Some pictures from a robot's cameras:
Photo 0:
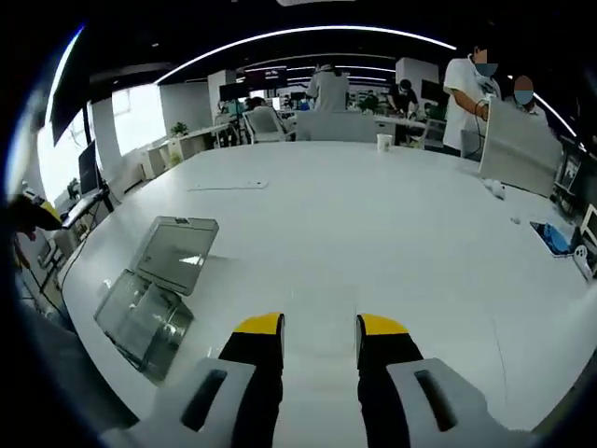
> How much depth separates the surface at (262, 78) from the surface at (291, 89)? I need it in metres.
3.048 meters.
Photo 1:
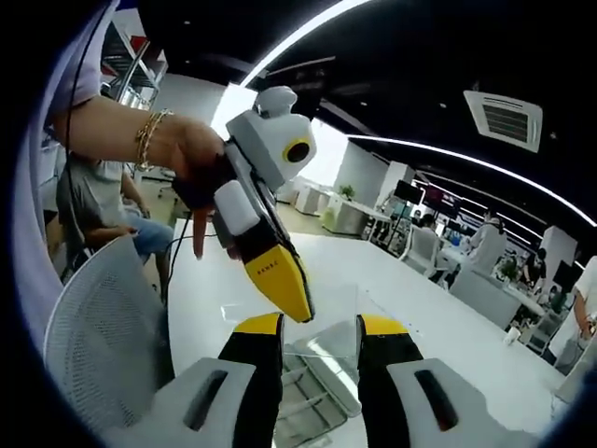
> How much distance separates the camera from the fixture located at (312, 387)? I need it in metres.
0.212 meters.
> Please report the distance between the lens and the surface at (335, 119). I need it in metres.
4.615 meters.
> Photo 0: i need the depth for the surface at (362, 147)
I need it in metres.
0.873 meters.
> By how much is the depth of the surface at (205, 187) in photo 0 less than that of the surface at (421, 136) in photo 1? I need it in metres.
2.931 meters.
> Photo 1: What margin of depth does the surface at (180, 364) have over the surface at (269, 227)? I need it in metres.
0.074 meters.
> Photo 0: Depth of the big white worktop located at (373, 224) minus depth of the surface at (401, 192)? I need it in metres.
-0.112 meters.
